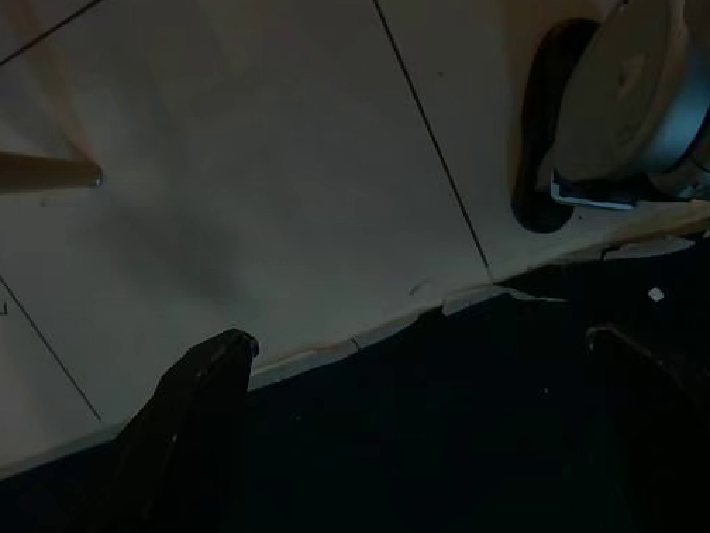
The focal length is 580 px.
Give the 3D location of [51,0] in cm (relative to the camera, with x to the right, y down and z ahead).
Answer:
(-30.8, -27.0, 60.2)

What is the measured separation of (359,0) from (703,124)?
405 mm

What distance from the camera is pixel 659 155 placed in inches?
9.16

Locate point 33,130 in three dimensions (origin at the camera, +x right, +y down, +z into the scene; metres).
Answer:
(-0.355, -0.150, 0.655)

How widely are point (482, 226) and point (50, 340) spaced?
1.836 feet

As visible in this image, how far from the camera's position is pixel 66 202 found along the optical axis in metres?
0.678

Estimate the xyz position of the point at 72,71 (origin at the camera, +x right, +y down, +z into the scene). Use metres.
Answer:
(-0.297, -0.206, 0.623)

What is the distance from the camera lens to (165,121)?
0.623 metres

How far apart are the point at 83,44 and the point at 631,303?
642mm

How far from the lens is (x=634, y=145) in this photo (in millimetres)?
239

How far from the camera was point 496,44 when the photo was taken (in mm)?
539

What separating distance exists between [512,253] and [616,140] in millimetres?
361

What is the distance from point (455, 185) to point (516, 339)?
0.627ft

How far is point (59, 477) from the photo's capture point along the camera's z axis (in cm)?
82.1

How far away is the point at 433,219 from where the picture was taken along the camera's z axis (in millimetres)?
610

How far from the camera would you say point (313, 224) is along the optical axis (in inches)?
24.88

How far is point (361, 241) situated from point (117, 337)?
0.337 metres

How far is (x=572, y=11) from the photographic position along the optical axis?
0.520 metres
